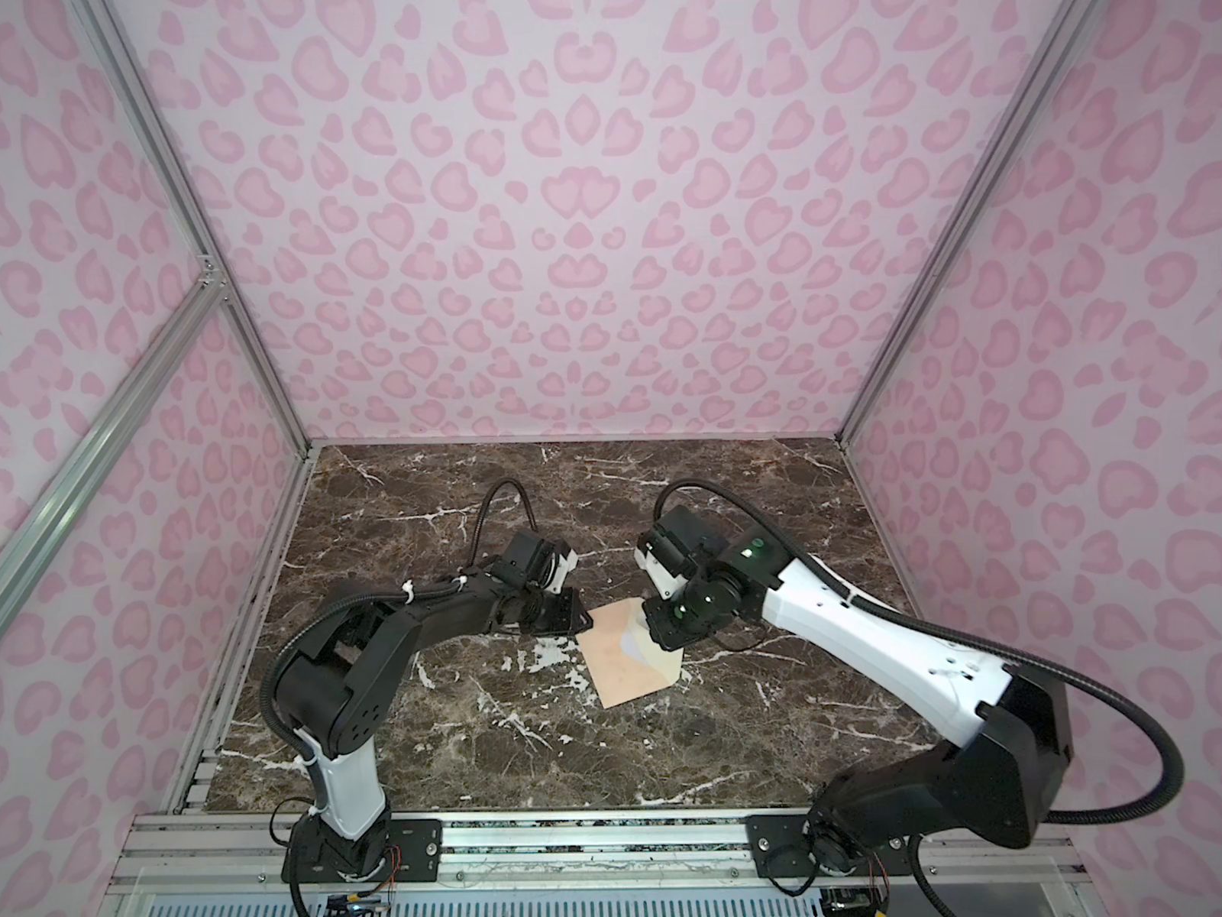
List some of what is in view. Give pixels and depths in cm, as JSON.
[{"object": "aluminium frame diagonal bar", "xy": [187, 320], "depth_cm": 85.4}]
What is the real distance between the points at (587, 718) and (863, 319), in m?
0.865
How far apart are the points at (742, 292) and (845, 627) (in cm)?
71.0
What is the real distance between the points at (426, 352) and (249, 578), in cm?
54.4
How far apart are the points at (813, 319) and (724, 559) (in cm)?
70.8
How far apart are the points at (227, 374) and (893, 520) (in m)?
1.285
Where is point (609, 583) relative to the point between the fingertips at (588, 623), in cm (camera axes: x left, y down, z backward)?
-4.4, -4.8, -9.4
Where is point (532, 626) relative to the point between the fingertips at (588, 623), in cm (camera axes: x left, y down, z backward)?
8.7, -1.9, 10.4
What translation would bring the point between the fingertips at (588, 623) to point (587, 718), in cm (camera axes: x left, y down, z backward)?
0.5, 13.1, 5.5
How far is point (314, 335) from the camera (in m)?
1.074
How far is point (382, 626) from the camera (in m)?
0.502
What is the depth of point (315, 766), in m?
0.534
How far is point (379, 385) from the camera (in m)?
1.164
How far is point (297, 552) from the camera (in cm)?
106.1
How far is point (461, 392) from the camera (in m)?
1.176
